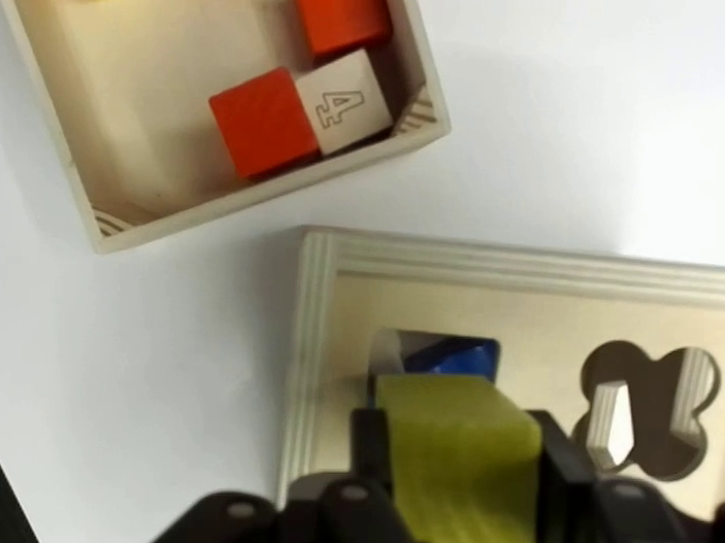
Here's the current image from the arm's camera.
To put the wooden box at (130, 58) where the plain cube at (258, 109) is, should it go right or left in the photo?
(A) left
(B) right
(B)
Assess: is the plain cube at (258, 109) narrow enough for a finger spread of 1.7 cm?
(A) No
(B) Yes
(A)
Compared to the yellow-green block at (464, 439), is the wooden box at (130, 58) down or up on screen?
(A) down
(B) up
(B)
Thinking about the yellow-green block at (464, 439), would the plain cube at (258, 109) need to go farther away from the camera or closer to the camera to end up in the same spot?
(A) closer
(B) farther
(A)
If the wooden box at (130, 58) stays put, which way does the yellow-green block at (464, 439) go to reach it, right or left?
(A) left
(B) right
(A)
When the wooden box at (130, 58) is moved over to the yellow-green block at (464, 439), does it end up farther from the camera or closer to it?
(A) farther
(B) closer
(B)
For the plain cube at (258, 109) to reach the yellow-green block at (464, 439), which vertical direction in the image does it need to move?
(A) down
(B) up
(A)
